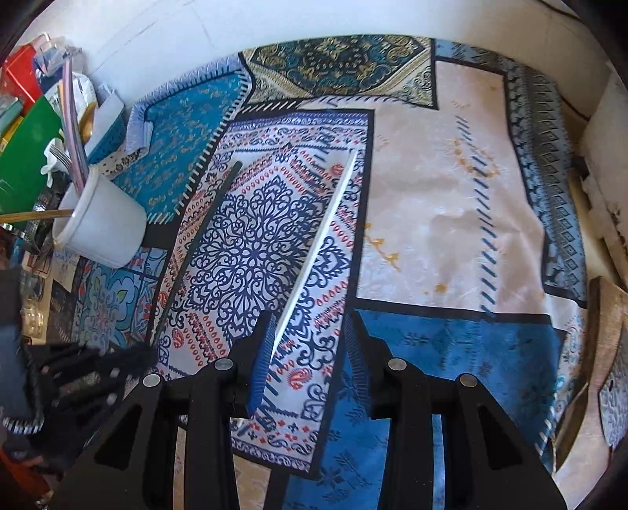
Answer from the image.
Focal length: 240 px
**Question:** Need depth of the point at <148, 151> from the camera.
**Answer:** 28.7 cm

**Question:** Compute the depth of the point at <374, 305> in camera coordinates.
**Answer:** 15.6 cm

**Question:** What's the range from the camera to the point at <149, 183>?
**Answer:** 25.6 cm

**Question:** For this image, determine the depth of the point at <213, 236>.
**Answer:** 20.3 cm

